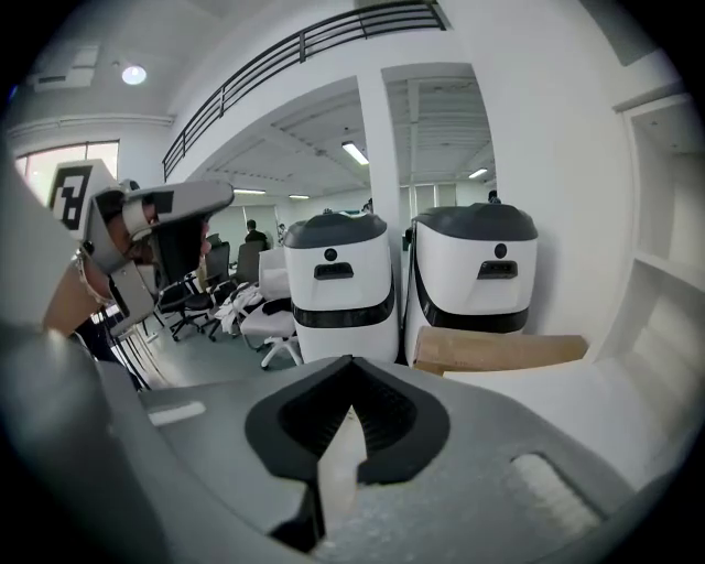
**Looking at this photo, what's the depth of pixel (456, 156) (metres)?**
3.04m.

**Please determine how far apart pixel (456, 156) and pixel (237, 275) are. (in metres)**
4.82m.

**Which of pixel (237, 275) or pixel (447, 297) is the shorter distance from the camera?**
Pixel (447, 297).

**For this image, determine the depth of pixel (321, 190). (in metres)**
5.35m.

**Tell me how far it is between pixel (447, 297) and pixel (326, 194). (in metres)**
6.01m.

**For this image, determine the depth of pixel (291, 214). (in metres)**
6.15m.

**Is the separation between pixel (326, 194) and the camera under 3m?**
No.

